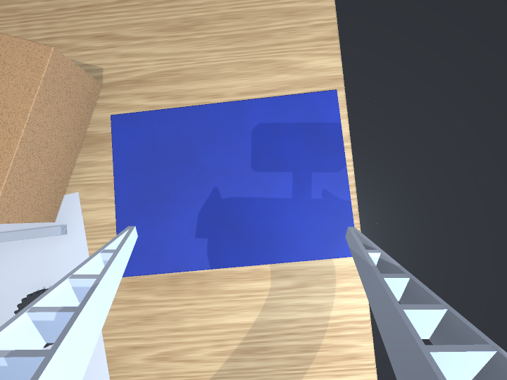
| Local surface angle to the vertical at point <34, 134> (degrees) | 0 deg |
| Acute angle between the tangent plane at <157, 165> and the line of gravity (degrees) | 90 deg |
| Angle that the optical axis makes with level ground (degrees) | 84 deg |
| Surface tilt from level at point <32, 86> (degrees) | 0 deg |
